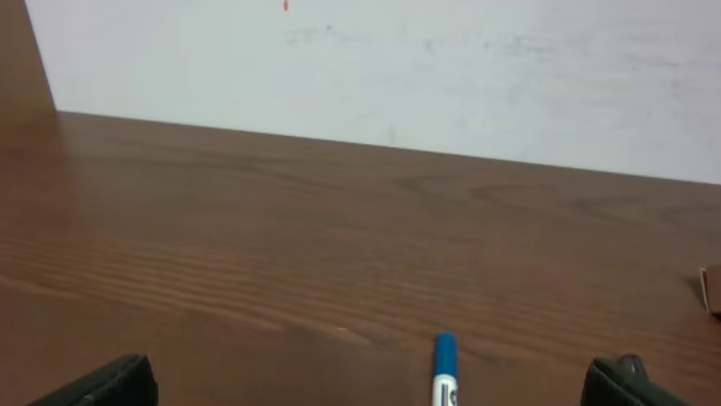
Between pixel column 485, row 294 and the plain white wall at column 474, row 48, which is at greater depth?
a) pixel column 485, row 294
b) the plain white wall at column 474, row 48
=> b
What is the distance between the camera and pixel column 700, row 351?
a) 478 mm
b) 327 mm
=> b
I need to know: is pixel column 464, row 292 nearer the camera than pixel column 101, row 2 is?
a) Yes
b) No
=> a
If I'm looking through this camera, how far away is pixel column 259, row 266?
a) 251 mm
b) 395 mm
=> b
